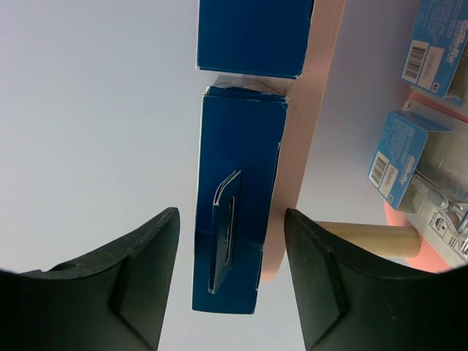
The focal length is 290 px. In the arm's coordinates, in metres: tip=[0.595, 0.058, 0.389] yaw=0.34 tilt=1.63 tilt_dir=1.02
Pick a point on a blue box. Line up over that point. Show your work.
Blue box: at (247, 36)
Where the gripper would land: (272, 214)
Offset right in the image ≈ 0.060 m (measured parallel to the ground, though from here the point appears left of the landing spot)
Offset up in the image ≈ -0.062 m (measured parallel to the ground, though from here the point appears above the landing spot)
Image right, in the arm's axes = (cos(yaw), sin(yaw)) = (cos(0.34), sin(0.34)) = (0.943, 0.333)
Image up, in the arm's axes = (-sin(yaw), cos(yaw)) = (-0.333, 0.943)
Move = offset right × image right + offset up × image up = 0.060 × (0.943, 0.333) + (-0.062) × (-0.333, 0.943) = (0.077, -0.038) m
New position = tip + move = (0.595, 0.058) + (0.077, -0.038) = (0.672, 0.020) m
Distance to move = √(0.077² + (-0.038)²) = 0.086 m
Already lined up (within 0.02 m)? 0.086 ≥ 0.02, so no
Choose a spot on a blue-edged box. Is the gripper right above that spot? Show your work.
Blue-edged box: at (243, 112)
Where the gripper would land: (272, 214)
Offset right in the image ≈ 0.042 m (measured parallel to the ground, though from here the point appears left of the landing spot)
Offset up in the image ≈ -0.039 m (measured parallel to the ground, though from here the point appears above the landing spot)
Image right, in the arm's axes = (cos(yaw), sin(yaw)) = (cos(0.34), sin(0.34)) = (0.943, 0.333)
Image up, in the arm's axes = (-sin(yaw), cos(yaw)) = (-0.333, 0.943)
Move = offset right × image right + offset up × image up = 0.042 × (0.943, 0.333) + (-0.039) × (-0.333, 0.943) = (0.053, -0.023) m
New position = tip + move = (0.595, 0.058) + (0.053, -0.023) = (0.648, 0.035) m
Distance to move = √(0.053² + (-0.023)²) = 0.058 m
Lined up (within 0.02 m)? 0.058 ≥ 0.02, so no
